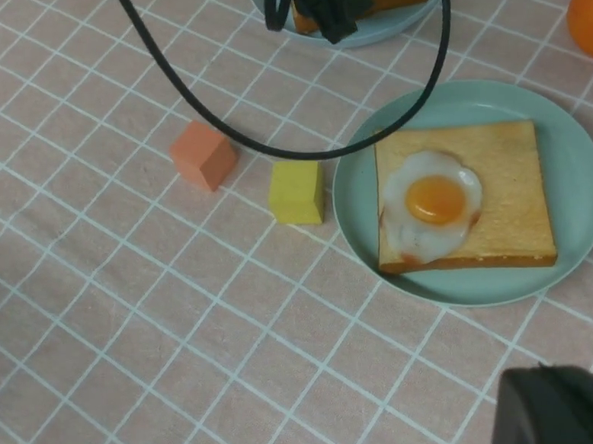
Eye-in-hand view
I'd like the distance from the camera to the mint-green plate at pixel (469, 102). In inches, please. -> 21.2 inches
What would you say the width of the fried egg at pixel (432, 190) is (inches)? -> 2.8 inches
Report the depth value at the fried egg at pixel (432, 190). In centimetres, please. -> 48.2 centimetres
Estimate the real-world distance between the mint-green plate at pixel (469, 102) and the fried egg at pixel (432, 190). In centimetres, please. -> 10.1 centimetres
